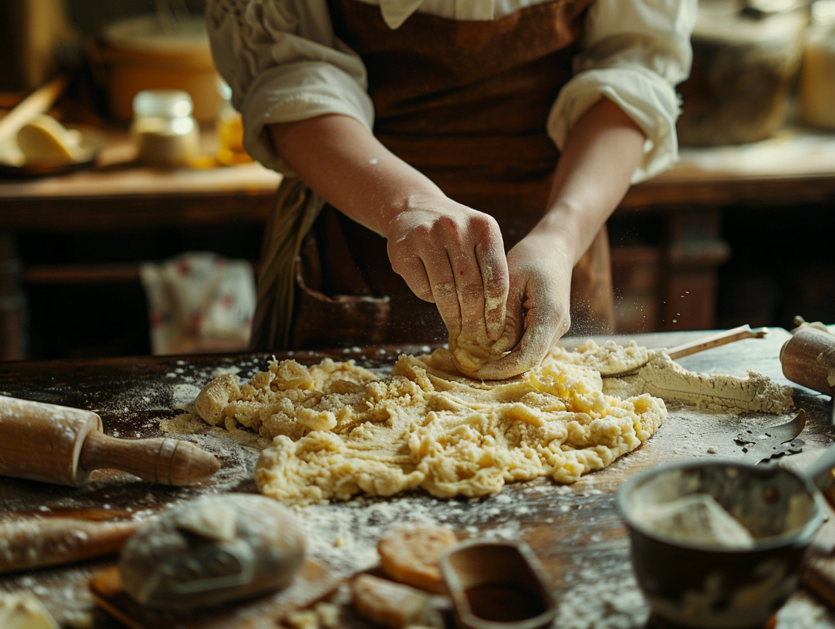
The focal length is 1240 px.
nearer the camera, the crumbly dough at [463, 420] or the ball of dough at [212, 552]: ball of dough
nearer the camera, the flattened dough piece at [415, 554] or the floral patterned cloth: flattened dough piece
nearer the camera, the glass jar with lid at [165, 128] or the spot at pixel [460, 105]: spot at pixel [460, 105]
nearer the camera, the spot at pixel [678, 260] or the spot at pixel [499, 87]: spot at pixel [499, 87]
